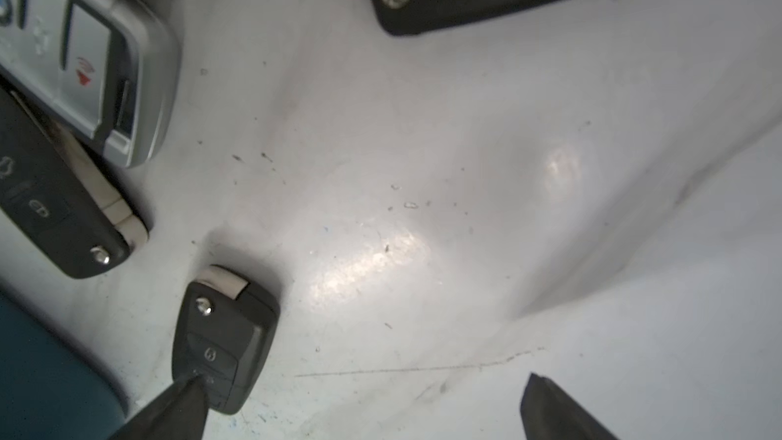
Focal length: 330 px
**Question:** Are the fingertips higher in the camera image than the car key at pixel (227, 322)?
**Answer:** No.

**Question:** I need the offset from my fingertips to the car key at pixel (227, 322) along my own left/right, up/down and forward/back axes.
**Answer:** 46mm to the left, 8mm up and 18mm forward.

